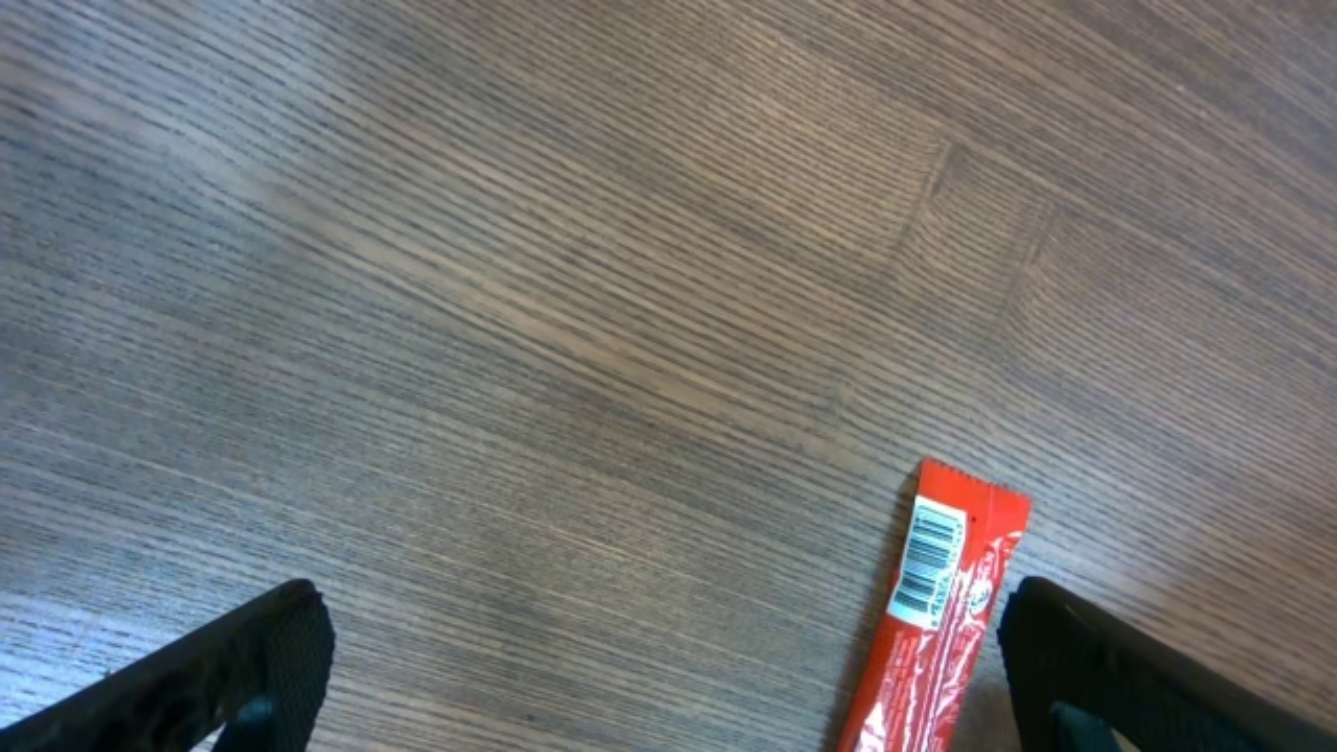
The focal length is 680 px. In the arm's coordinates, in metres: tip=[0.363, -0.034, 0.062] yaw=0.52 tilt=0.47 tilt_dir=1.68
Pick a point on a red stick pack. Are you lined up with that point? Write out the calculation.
Red stick pack: pixel (968, 523)
Going straight down, the gripper lands at: (608, 505)
Error right in the image ≈ 0.096 m
Error up in the image ≈ -0.008 m
Image right, in the arm's axes = (cos(yaw), sin(yaw)) = (cos(0.52), sin(0.52)) = (0.868, 0.497)
Image up, in the arm's axes = (-sin(yaw), cos(yaw)) = (-0.497, 0.868)
Move = error right * image right + error up * image up = 0.096 * (0.868, 0.497) + (-0.008) * (-0.497, 0.868) = (0.087, 0.041) m
Target = tip + move = (0.363, -0.034) + (0.087, 0.041) = (0.450, 0.007) m
Length of the move = sqrt(0.087^2 + 0.041^2) = 0.096 m
Lined up (within 0.02 m)? 0.096 >= 0.02, so no
